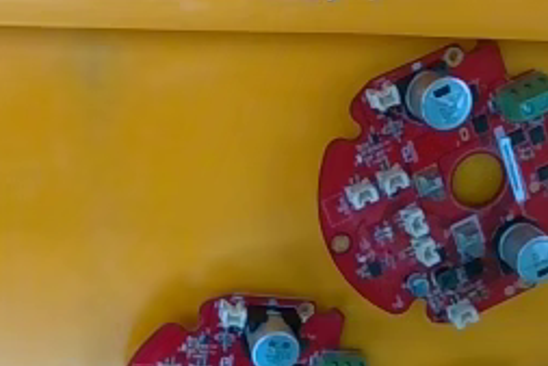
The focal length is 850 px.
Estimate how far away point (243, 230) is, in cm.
28.9
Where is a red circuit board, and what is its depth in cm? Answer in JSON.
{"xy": [369, 195], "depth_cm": 26.5}
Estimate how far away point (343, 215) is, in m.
0.272
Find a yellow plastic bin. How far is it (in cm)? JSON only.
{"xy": [24, 42], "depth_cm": 26.6}
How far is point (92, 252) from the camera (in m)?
0.290
